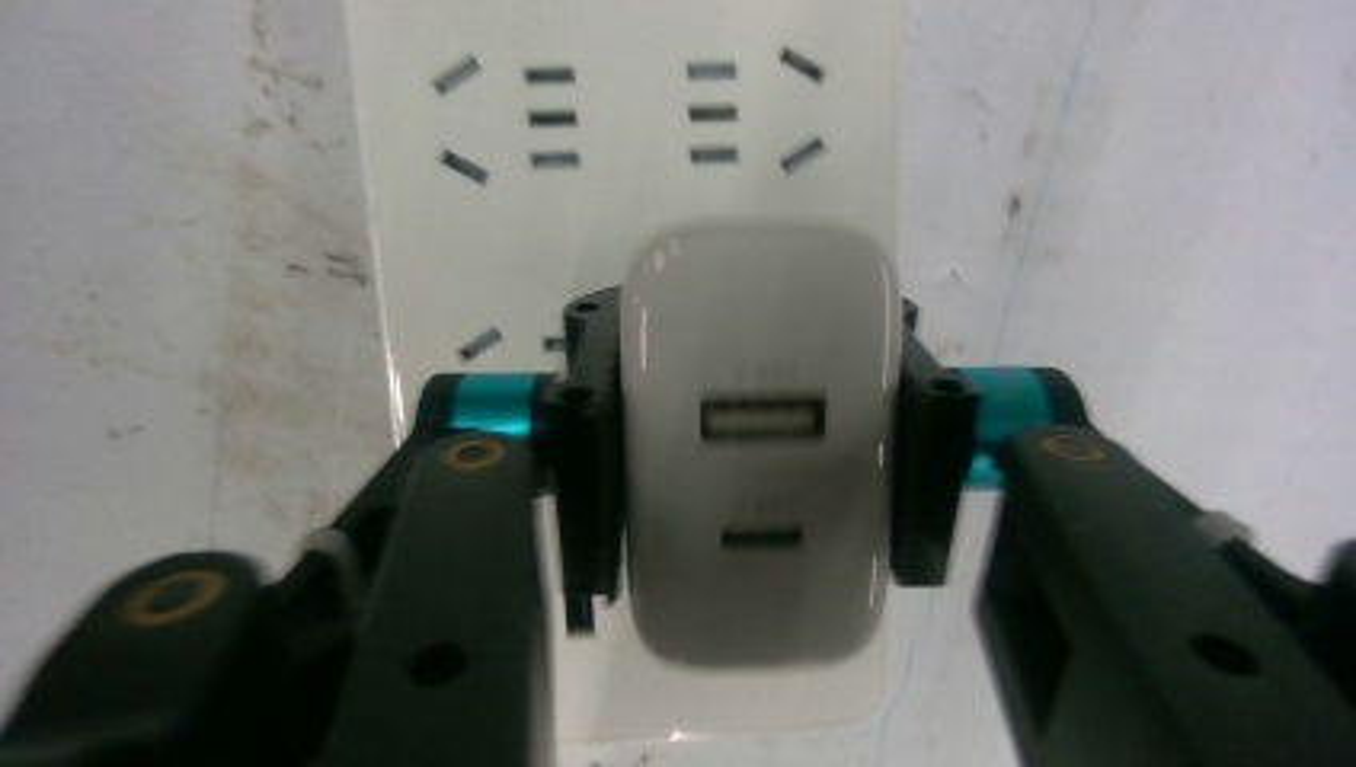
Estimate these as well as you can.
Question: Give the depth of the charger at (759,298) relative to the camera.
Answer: 6.3 cm

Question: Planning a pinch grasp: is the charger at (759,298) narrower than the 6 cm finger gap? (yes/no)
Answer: yes

